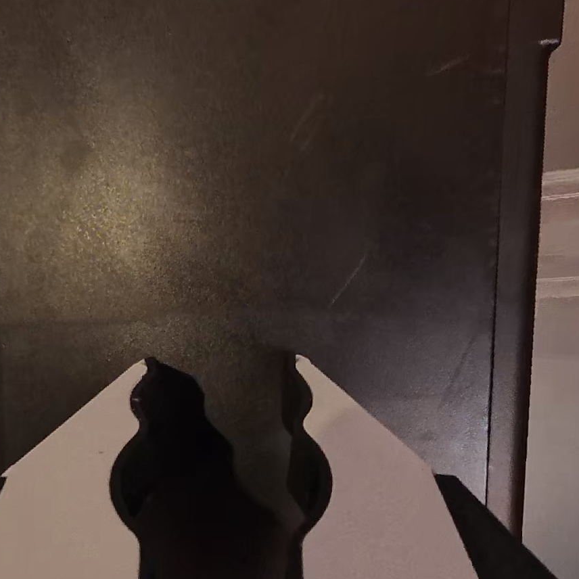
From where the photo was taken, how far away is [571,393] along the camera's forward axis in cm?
38.3

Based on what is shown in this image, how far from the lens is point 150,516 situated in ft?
0.472

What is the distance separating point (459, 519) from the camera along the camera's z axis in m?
0.084

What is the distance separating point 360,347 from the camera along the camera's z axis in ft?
0.514

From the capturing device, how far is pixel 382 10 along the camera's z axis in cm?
16.8

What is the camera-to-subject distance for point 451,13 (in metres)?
0.170

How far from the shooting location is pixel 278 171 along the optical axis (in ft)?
0.527

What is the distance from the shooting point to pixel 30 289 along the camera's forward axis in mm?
150
